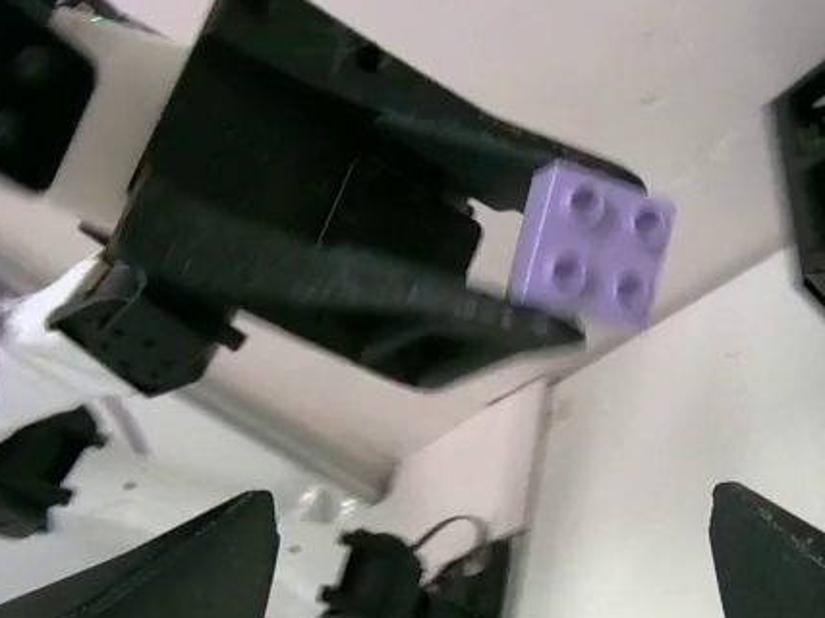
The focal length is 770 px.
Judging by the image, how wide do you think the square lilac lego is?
approximately 0.034 m
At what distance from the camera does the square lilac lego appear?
approximately 0.177 m
